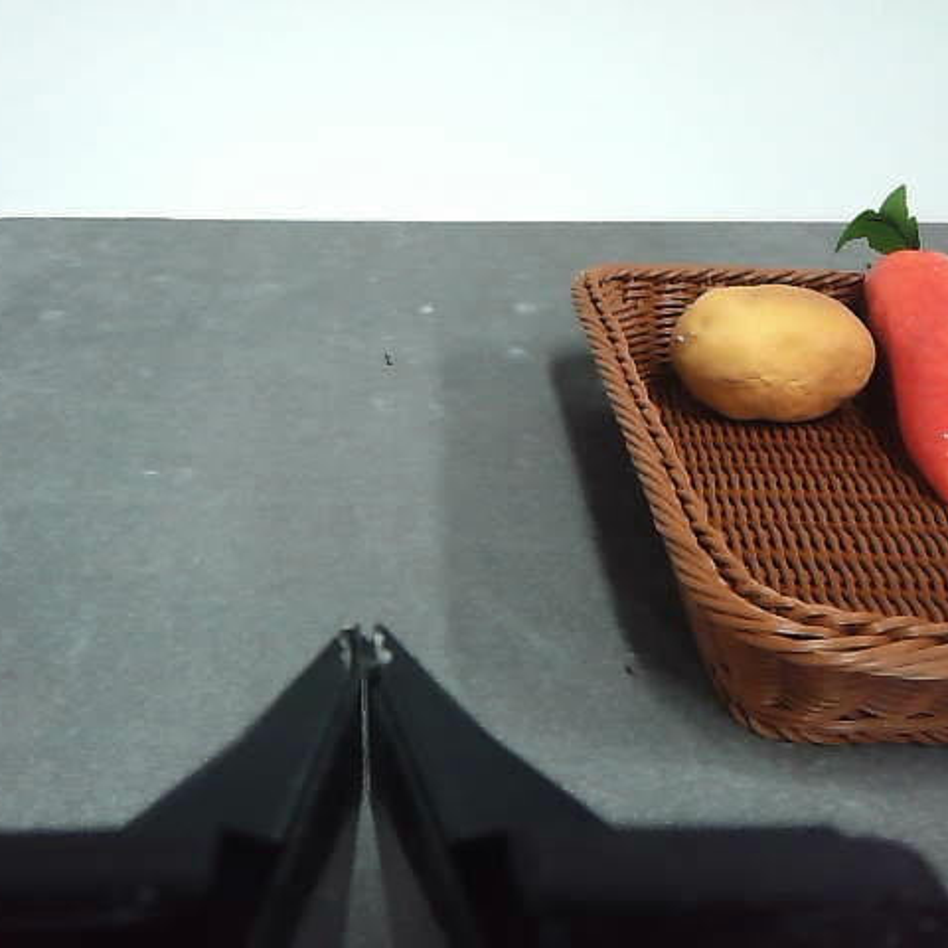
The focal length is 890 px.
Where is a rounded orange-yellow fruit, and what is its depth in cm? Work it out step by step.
Position in the image: (769, 354)
Opposite edges: (670, 353), (875, 353)
Span in pixels = 875 - 670 = 205 px
True span ~ 8.7 cm
Distance from the camera = focal length * true span / span in pixels = 890 * 8.7 / 205 = 37.8 cm
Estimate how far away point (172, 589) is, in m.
0.329
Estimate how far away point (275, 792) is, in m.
0.084
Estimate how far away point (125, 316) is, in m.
0.546
